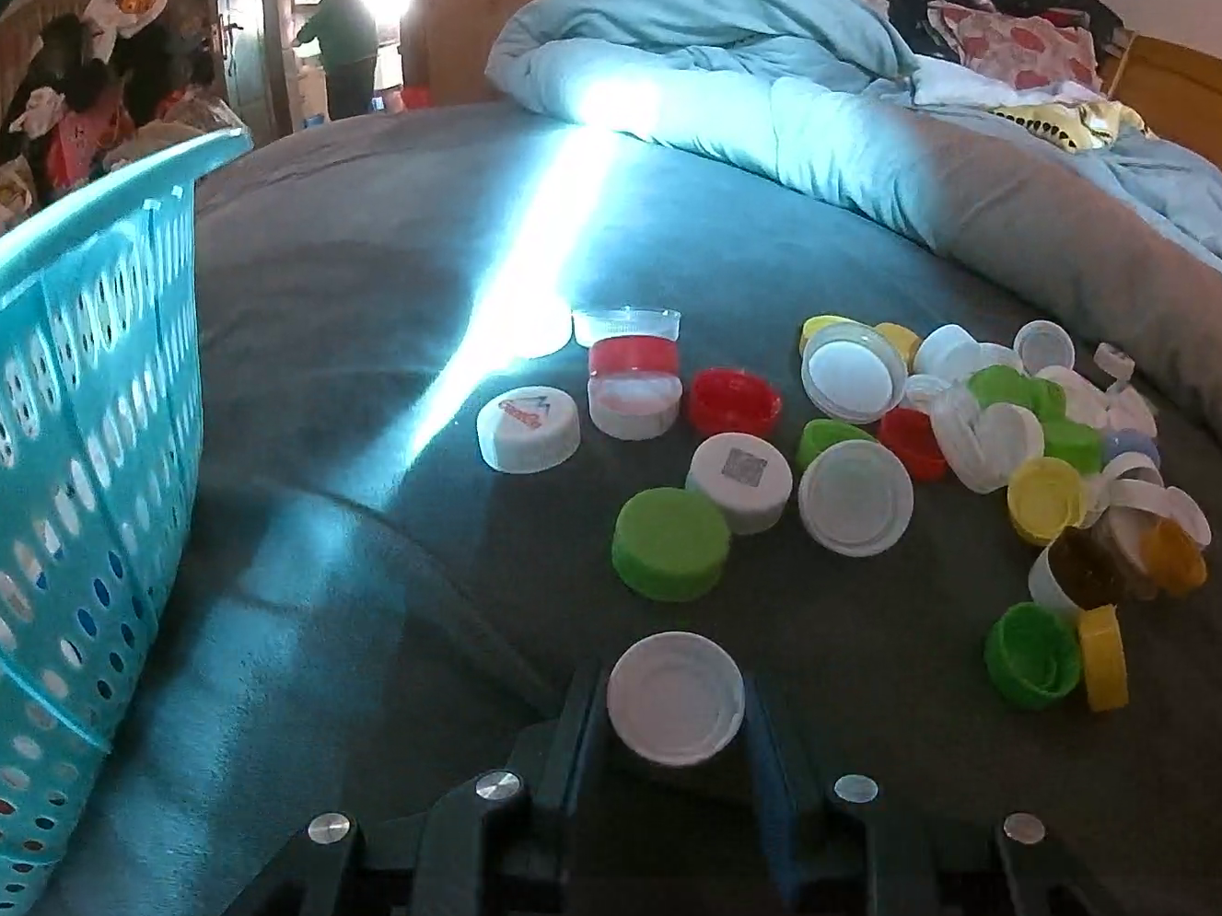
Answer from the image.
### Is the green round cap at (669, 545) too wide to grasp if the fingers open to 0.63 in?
yes

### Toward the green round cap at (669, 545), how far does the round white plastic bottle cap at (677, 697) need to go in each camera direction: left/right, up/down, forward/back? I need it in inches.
left: 0.1; up: 1.2; forward: 1.0

